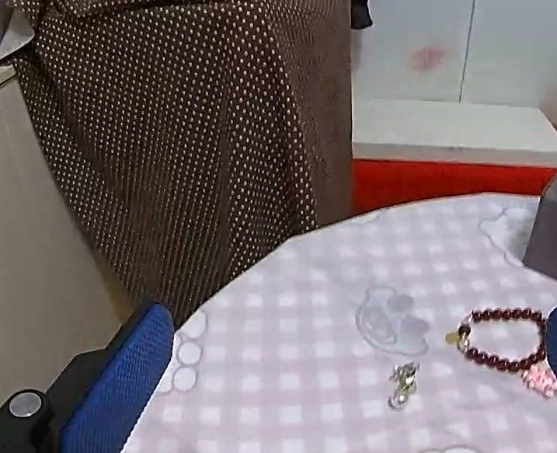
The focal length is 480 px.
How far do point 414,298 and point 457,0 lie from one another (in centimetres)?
116.5

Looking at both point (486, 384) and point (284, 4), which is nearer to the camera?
point (486, 384)

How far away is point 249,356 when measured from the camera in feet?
1.020

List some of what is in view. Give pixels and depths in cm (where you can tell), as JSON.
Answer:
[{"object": "small silver earring", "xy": [404, 385], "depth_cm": 28.0}, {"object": "dark red bead bracelet", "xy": [503, 341]}]

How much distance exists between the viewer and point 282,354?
310 mm

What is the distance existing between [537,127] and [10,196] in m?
1.309

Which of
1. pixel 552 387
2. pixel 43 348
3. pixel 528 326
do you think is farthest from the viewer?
pixel 43 348

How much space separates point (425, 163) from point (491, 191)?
0.192m

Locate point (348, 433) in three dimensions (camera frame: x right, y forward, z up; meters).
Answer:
(0.037, 0.259, -0.122)

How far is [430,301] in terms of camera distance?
13.22 inches

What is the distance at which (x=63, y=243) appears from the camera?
35.19 inches

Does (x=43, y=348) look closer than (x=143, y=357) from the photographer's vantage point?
No

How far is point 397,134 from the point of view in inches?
47.44

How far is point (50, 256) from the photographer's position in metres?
0.851

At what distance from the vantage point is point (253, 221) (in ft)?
2.446

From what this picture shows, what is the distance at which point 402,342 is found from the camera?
309 mm

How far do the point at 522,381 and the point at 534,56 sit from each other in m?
1.288

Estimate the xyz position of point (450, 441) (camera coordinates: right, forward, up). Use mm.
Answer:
(94, 245, -128)
